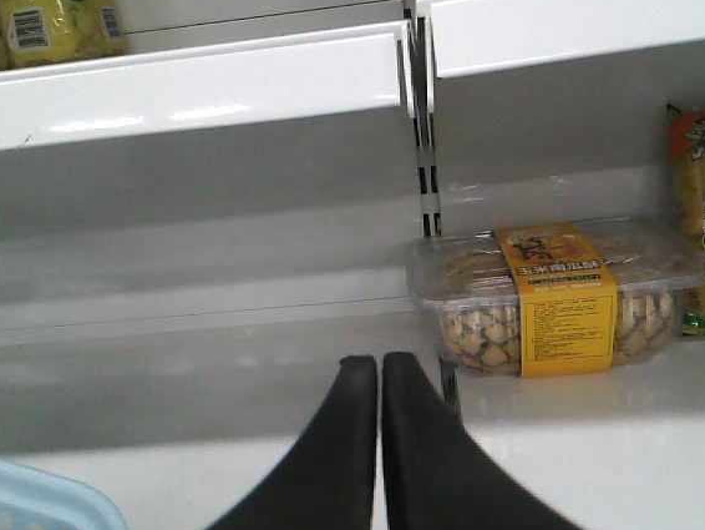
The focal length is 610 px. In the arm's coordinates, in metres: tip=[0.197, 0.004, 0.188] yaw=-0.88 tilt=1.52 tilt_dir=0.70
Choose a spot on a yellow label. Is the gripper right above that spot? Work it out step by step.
Yellow label: pixel (554, 296)
Where the gripper would land: below the picture
Offset right in the picture ≈ 0.123 m
Offset up in the picture ≈ 0.311 m
Picture right, in the arm's axes = (cos(yaw), sin(yaw)) = (cos(-0.88), sin(-0.88)) = (0.637, -0.771)
Picture up, in the arm's axes = (-sin(yaw), cos(yaw)) = (0.771, 0.637)
Move = offset right * picture right + offset up * picture up = 0.123 * (0.637, -0.771) + 0.311 * (0.771, 0.637) = (0.318, 0.103) m
New position = tip + move = (0.197, 0.004) + (0.318, 0.103) = (0.515, 0.107) m
Length of the move = sqrt(0.318^2 + 0.103^2) = 0.334 m
Lined up (within 0.02 m)? 0.334 >= 0.02, so no
